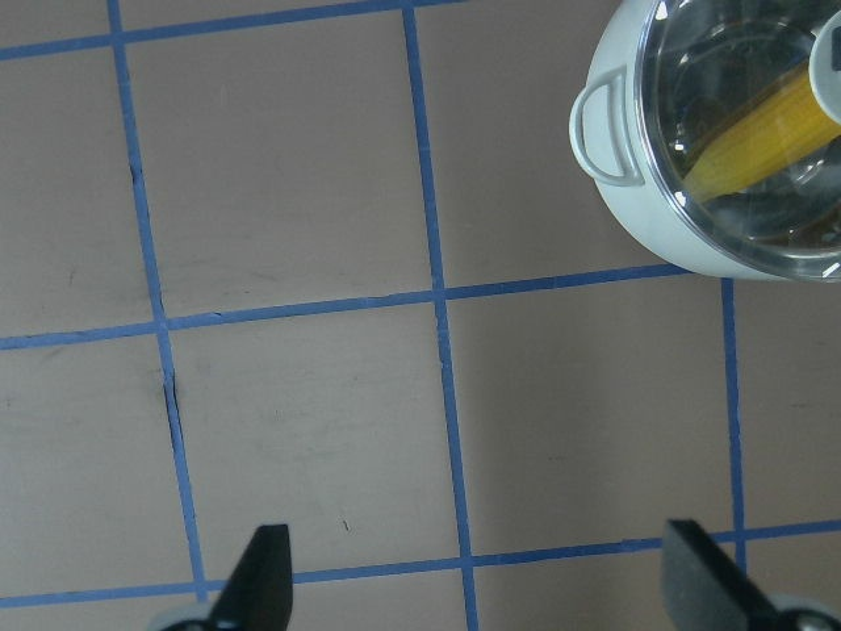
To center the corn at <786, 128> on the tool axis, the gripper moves 23.1 cm right and 15.8 cm up.
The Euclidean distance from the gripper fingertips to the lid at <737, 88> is 43.5 cm.
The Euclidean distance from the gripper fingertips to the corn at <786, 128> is 38.4 cm.
